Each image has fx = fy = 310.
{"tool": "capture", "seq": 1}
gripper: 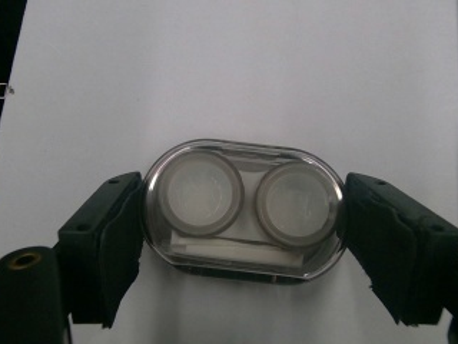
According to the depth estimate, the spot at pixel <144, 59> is 12 centimeters from the camera.
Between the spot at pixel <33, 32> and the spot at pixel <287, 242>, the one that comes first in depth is the spot at pixel <287, 242>.
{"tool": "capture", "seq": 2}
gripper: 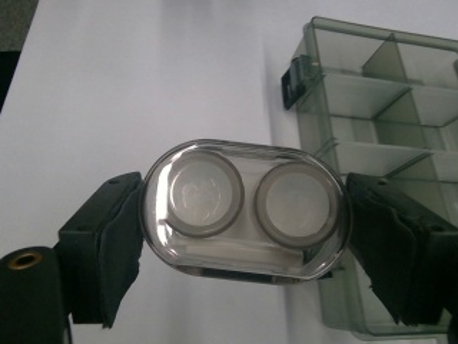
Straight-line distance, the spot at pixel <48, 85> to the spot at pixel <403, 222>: 21 centimeters.
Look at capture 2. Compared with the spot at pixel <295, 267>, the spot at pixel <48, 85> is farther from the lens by 12 centimeters.
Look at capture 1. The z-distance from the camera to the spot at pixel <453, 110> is 12 centimeters.
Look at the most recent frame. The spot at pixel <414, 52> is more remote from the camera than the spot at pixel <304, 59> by 3 centimeters.
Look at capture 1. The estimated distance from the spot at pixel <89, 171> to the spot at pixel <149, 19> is 6 centimeters.
